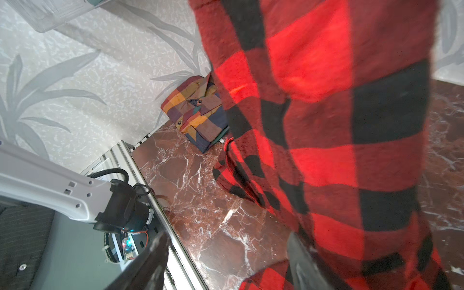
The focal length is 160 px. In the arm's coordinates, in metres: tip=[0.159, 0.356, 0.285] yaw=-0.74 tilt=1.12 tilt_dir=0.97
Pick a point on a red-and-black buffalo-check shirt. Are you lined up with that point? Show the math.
Red-and-black buffalo-check shirt: pixel (350, 181)
Going straight down, the gripper lands at: (264, 263)
Gap right in the image ≈ 0.075 m
Gap up in the image ≈ 0.024 m
Image right, in the arm's axes = (cos(yaw), sin(yaw)) = (cos(-0.74), sin(-0.74)) = (0.738, -0.674)
Image up, in the arm's axes = (-sin(yaw), cos(yaw)) = (0.674, 0.738)
Move = gap right · image right + gap up · image up = 0.075 · (0.738, -0.674) + 0.024 · (0.674, 0.738) = (0.072, -0.033) m
Goal = tip + move = (0.159, 0.356) + (0.072, -0.033) = (0.231, 0.323) m
Length of the move = √(0.072² + (-0.033)²) = 0.079 m
Lined up (within 0.02 m)? 0.079 ≥ 0.02, so no
